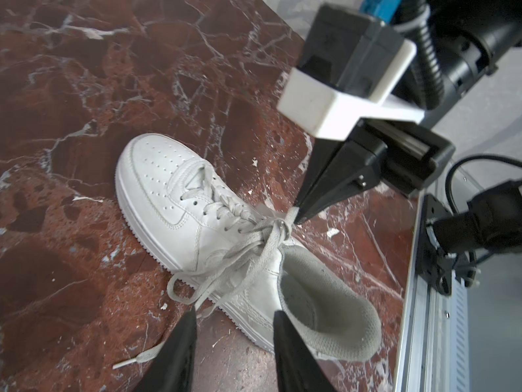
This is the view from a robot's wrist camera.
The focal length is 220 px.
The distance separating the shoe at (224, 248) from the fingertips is 10.0 cm.
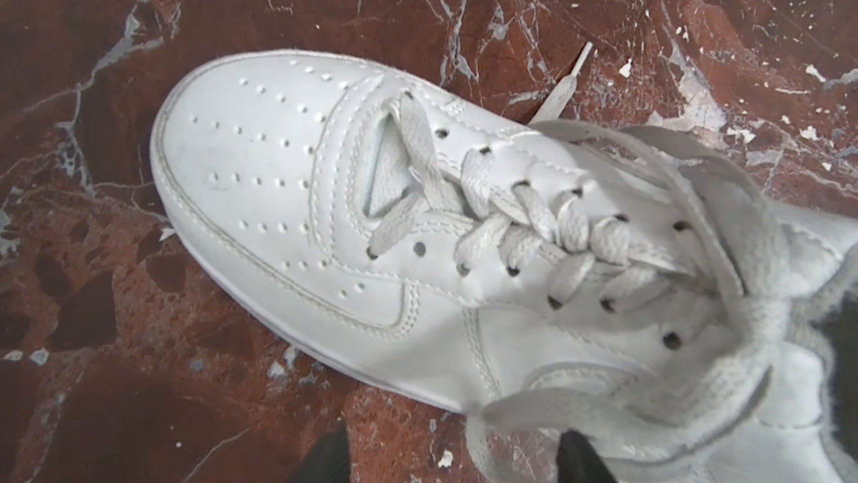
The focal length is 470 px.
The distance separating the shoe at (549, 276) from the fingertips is 4.4 cm.
